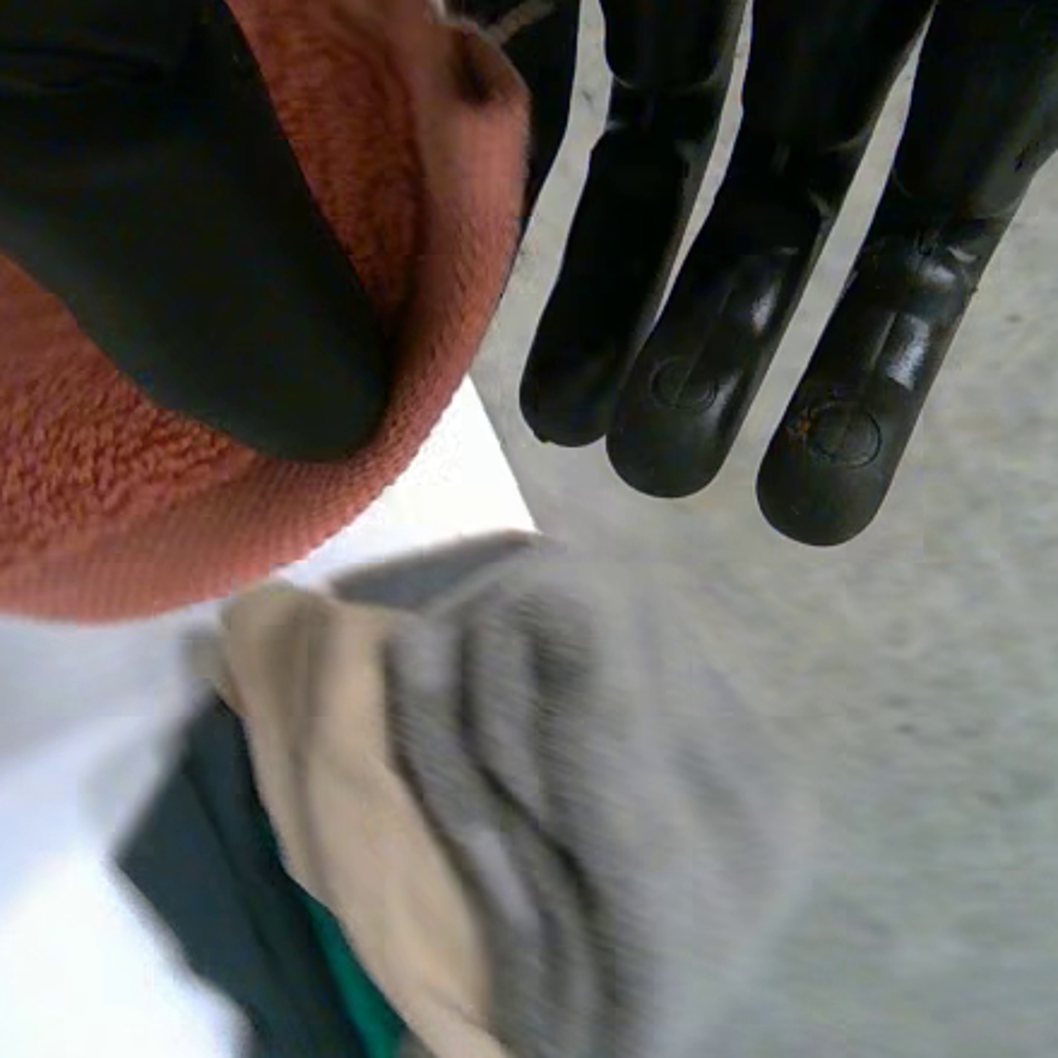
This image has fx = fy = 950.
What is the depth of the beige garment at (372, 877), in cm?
32.8
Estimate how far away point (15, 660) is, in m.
0.33
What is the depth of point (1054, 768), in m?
0.66
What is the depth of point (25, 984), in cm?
29.8
